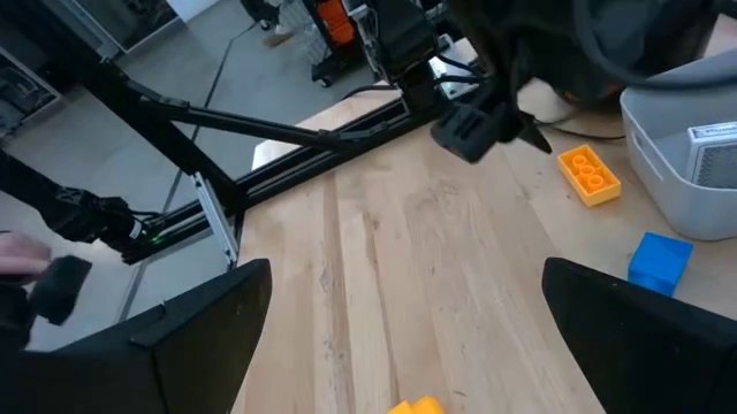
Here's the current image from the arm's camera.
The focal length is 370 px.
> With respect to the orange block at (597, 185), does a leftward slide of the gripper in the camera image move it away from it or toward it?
away from it
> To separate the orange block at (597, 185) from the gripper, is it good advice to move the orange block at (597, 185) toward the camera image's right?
yes
